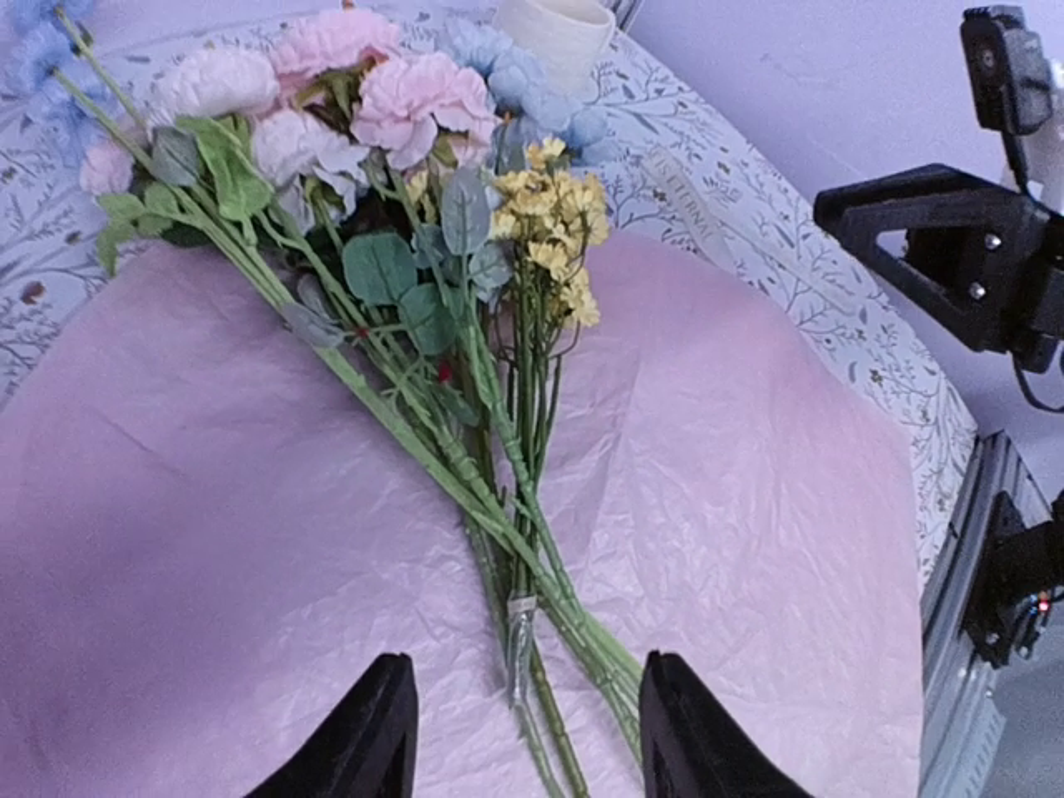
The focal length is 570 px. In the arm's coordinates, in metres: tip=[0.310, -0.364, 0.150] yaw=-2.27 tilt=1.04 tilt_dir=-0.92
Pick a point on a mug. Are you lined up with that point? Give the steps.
Mug: at (567, 32)
Spot straight below the gripper: (405, 688)
Error right in the image ≈ 0.054 m
Error up in the image ≈ 0.436 m
Image right, in the arm's axes = (cos(yaw), sin(yaw)) = (cos(-2.27), sin(-2.27)) = (-0.644, -0.765)
Image up, in the arm's axes = (-sin(yaw), cos(yaw)) = (0.765, -0.644)
Move = error right × image right + error up × image up = 0.054 × (-0.644, -0.765) + 0.436 × (0.765, -0.644) = (0.299, -0.322) m
New position = tip + move = (0.310, -0.364) + (0.299, -0.322) = (0.609, -0.686) m
Length of the move = √(0.299² + (-0.322)²) = 0.439 m
Lined up (within 0.02 m)? 0.439 ≥ 0.02, so no
